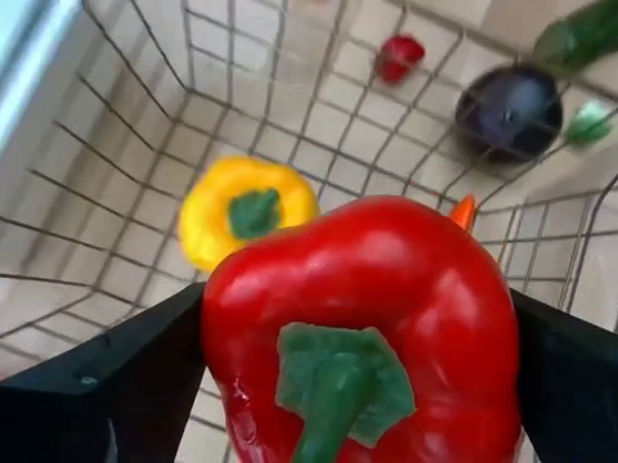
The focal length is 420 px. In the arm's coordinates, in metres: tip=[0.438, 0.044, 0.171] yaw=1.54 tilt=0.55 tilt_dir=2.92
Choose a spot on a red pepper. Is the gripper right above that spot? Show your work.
Red pepper: pixel (361, 320)
Going straight down, the gripper lands at: (349, 308)
Gap right in the image ~ -0.004 m
Gap up in the image ~ -0.002 m
Image right, in the arm's axes = (cos(yaw), sin(yaw)) = (cos(1.54), sin(1.54)) = (0.031, 1.000)
Image up, in the arm's axes = (-sin(yaw), cos(yaw)) = (-1.000, 0.031)
Move = gap right * image right + gap up * image up = -0.004 * (0.031, 1.000) + (-0.002) * (-1.000, 0.031) = (0.002, -0.004) m
Target = tip + move = (0.438, 0.044) + (0.002, -0.004) = (0.440, 0.040) m
Length of the move = sqrt(0.002**2 + (-0.004)**2) = 0.004 m
Lined up (within 0.02 m)? 0.004 < 0.02, so yes
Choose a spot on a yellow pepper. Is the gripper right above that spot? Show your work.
Yellow pepper: pixel (246, 211)
Going straight down, the gripper lands at: (349, 308)
Gap right in the image ~ -0.033 m
Gap up in the image ~ 0.051 m
Image right, in the arm's axes = (cos(yaw), sin(yaw)) = (cos(1.54), sin(1.54)) = (0.031, 1.000)
Image up, in the arm's axes = (-sin(yaw), cos(yaw)) = (-1.000, 0.031)
Move = gap right * image right + gap up * image up = -0.033 * (0.031, 1.000) + 0.051 * (-1.000, 0.031) = (-0.052, -0.031) m
Target = tip + move = (0.438, 0.044) + (-0.052, -0.031) = (0.386, 0.013) m
Length of the move = sqrt((-0.052)**2 + (-0.031)**2) = 0.061 m
Lined up (within 0.02 m)? 0.061 >= 0.02, so no
